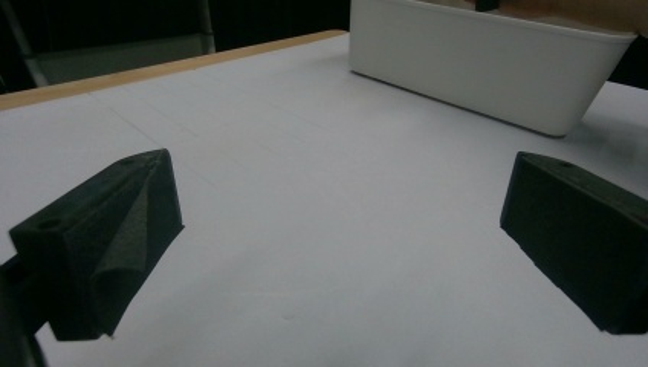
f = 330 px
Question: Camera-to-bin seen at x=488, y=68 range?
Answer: ~32.1 centimeters.

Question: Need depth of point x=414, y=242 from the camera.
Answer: ~20.1 centimeters.

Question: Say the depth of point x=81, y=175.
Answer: ~23.1 centimeters.

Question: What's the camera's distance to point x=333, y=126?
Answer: ~31.6 centimeters.

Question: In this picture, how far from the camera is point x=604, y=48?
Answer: ~26.4 centimeters.

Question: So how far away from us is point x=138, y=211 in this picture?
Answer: ~6.9 centimeters.

